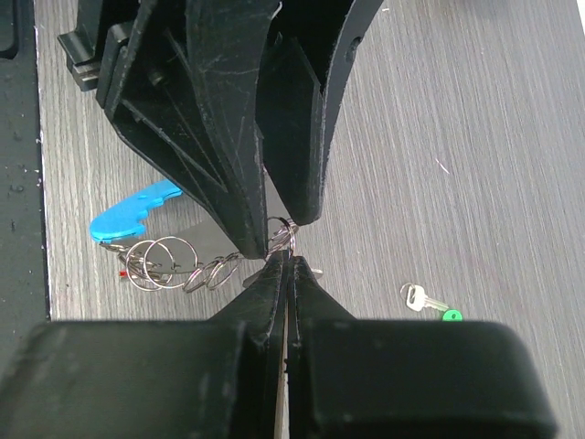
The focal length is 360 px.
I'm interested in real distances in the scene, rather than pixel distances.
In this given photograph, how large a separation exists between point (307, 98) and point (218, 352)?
0.357 ft

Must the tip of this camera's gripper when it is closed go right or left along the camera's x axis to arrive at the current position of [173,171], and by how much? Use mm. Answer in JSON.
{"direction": "left", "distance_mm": 45}

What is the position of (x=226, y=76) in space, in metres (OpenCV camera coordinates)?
(-0.017, -0.035, 0.088)

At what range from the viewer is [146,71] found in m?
0.107

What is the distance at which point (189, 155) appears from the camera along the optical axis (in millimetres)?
126

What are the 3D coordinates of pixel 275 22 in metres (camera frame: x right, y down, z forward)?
(-0.006, -0.067, 0.121)

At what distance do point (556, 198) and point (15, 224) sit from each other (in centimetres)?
56.8

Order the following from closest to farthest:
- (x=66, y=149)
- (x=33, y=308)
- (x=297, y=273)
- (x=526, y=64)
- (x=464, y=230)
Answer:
(x=297, y=273) → (x=33, y=308) → (x=66, y=149) → (x=464, y=230) → (x=526, y=64)

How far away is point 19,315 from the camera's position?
237mm

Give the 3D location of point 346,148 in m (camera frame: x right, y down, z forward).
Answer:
(0.052, -0.069, 0.350)

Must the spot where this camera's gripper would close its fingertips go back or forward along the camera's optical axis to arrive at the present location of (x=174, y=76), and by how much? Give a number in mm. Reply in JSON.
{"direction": "back", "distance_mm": 33}

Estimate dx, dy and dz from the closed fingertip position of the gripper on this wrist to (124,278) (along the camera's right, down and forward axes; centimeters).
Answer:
(-12.2, 2.6, 11.3)

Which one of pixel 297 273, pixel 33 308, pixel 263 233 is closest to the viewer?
pixel 297 273

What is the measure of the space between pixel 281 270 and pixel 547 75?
548 millimetres

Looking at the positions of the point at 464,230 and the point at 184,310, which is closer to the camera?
the point at 184,310

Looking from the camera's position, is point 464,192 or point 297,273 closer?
point 297,273

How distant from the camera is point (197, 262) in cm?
28.0

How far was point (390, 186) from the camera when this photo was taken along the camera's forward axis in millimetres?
362

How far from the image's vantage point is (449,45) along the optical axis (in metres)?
0.423

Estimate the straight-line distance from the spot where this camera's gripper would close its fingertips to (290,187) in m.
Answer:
0.033

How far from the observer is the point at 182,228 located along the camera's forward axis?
28.3cm

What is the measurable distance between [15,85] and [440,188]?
0.386m

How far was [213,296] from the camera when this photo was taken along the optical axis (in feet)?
0.932

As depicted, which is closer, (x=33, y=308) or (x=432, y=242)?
(x=33, y=308)

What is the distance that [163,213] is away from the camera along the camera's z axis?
27.9 centimetres

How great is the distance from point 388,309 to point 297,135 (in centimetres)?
24.9

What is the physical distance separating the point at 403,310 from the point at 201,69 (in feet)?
1.043
